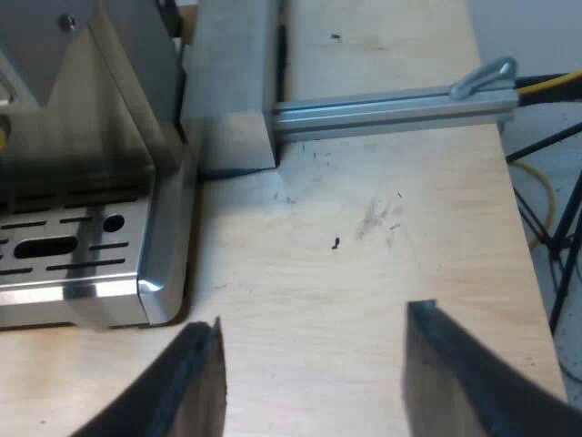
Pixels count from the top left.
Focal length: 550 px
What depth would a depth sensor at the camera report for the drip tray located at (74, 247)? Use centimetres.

47.8 centimetres

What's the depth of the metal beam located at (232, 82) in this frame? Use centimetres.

52.8 centimetres

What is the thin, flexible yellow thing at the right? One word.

Cable

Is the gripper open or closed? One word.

Open

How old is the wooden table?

The photo can't show how old the table is.

